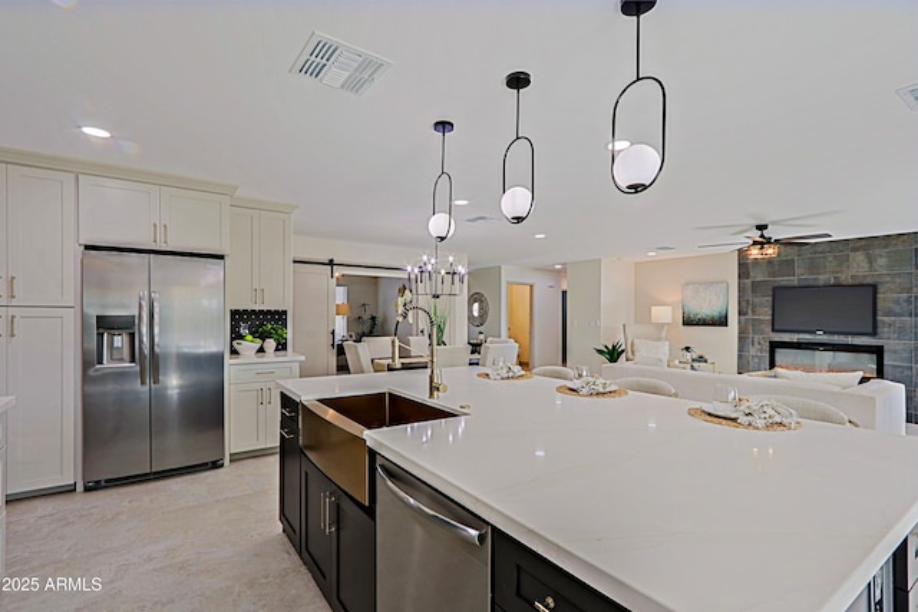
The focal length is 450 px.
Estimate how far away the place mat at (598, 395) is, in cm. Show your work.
Endpoints: (556, 390), (626, 394)
Physical span ≈ 37.2 cm
Apparent span = √((626 − 556)² + (394 − 390)²) = 70 px
Distance from the camera = focal length × physical span / apparent span = 450 × 37.2 / 70 = 239.1 cm
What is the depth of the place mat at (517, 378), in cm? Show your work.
Endpoints: (476, 377), (532, 375)
Physical span ≈ 36.2 cm
Apparent span = √((532 − 476)² + (377 − 375)²) = 56 px
Distance from the camera = focal length × physical span / apparent span = 450 × 36.2 / 56 = 290.9 cm
